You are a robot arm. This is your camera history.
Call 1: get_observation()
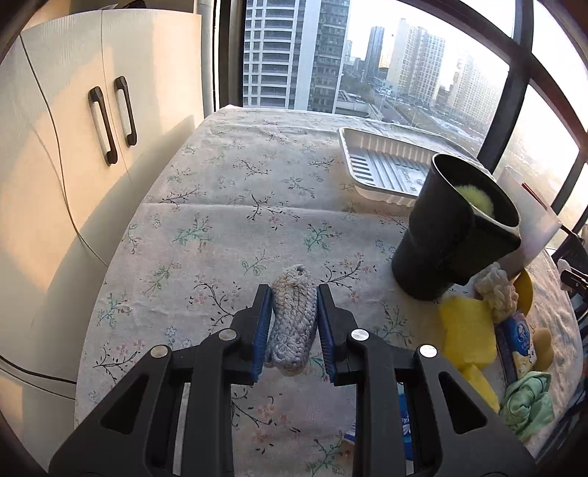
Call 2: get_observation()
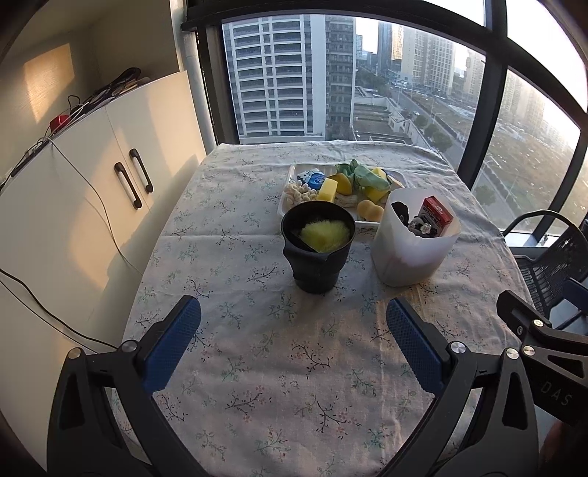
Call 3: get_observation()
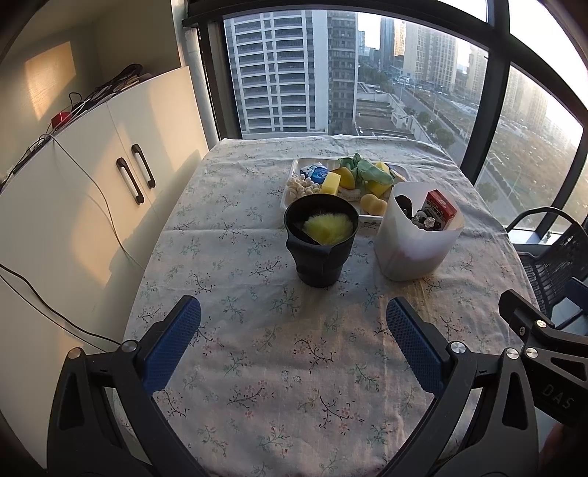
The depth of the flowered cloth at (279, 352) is 26.5 cm.
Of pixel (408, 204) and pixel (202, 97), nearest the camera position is pixel (408, 204).
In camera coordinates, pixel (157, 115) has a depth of 47.6 cm.
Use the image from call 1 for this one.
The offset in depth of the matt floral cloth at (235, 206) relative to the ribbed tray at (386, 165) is -10.6 cm.
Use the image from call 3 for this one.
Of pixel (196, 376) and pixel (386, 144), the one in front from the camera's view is pixel (196, 376).
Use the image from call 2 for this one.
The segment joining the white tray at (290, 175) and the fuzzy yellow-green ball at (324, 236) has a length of 25.9 cm.
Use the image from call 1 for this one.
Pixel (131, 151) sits 31.1 cm from the camera.
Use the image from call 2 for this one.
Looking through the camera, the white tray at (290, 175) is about 49.5 cm away.
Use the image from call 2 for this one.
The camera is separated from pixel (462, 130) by 75.2 cm.
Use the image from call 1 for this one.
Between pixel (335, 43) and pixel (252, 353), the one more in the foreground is pixel (252, 353).
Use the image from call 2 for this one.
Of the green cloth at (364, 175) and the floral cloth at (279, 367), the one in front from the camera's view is the floral cloth.
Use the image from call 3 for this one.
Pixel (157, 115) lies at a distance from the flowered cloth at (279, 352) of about 62.8 cm.
